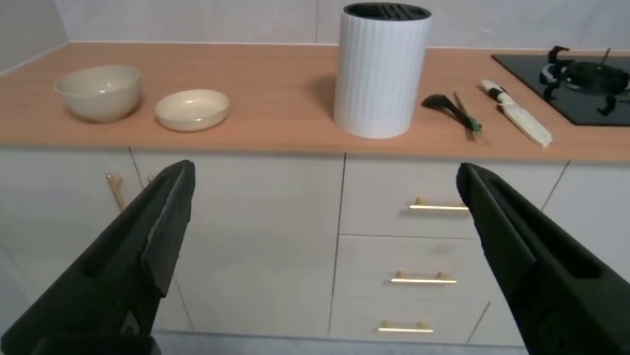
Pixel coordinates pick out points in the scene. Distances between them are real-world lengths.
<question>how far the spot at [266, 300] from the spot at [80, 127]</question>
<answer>0.543 metres</answer>
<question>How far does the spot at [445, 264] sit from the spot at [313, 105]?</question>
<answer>0.430 metres</answer>
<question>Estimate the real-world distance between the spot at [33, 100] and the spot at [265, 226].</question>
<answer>0.505 metres</answer>
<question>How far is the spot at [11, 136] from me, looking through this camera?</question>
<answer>0.565 metres</answer>
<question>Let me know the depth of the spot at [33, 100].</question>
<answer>0.656 metres</answer>
